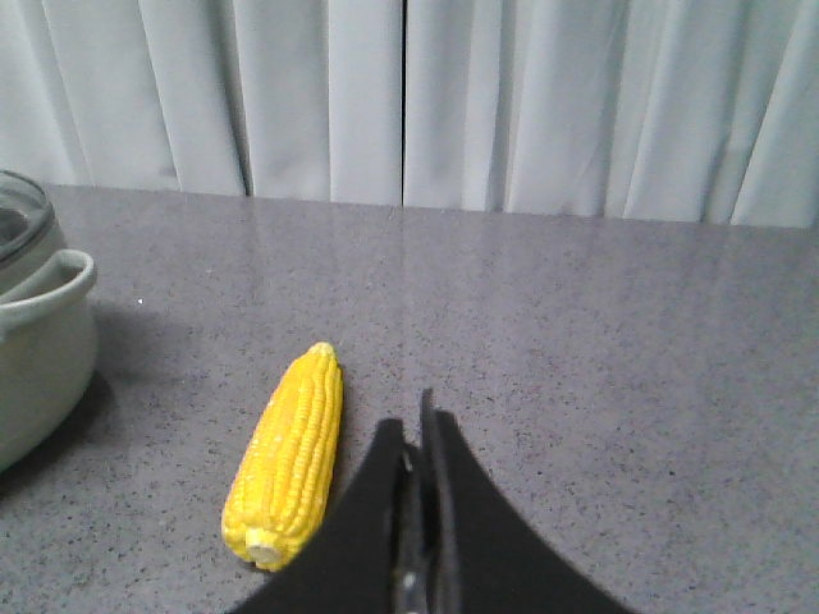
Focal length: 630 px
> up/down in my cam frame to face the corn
down
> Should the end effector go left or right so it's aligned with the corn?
left
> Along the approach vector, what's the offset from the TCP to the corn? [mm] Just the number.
165
